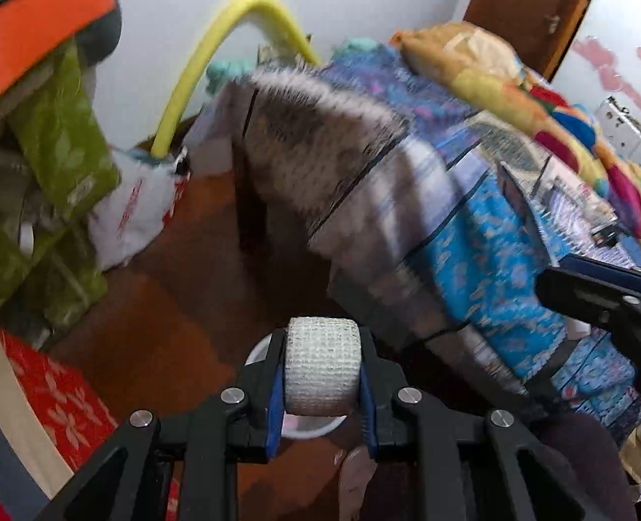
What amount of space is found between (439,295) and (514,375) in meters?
0.17

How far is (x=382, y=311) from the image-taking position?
26.60 inches

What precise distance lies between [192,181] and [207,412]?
962 mm

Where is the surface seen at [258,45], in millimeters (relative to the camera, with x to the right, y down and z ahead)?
(-243, -841, 961)

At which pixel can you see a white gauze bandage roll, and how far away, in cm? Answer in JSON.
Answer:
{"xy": [323, 366], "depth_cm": 9.2}

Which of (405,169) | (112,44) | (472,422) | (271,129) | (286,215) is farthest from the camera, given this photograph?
(286,215)

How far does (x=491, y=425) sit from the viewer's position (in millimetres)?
60

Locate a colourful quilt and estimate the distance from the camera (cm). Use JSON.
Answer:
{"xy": [545, 105], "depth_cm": 59.6}

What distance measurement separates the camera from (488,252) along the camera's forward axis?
0.33m

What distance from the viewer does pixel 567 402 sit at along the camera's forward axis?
305 millimetres

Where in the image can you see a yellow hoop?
(227,45)

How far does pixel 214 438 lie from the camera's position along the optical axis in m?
0.06

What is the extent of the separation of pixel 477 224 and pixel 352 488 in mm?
516

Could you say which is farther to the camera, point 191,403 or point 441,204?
point 191,403

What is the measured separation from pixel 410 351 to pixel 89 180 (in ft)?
2.53

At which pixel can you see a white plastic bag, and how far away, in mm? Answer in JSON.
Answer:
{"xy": [132, 219], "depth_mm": 670}

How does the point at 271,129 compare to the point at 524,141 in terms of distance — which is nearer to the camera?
the point at 271,129

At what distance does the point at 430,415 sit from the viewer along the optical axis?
0.07 m

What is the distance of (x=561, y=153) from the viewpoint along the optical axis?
1.661 ft

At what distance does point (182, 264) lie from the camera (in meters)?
0.74

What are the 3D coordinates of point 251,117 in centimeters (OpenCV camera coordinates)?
(-10.4, -21.4, 41.4)
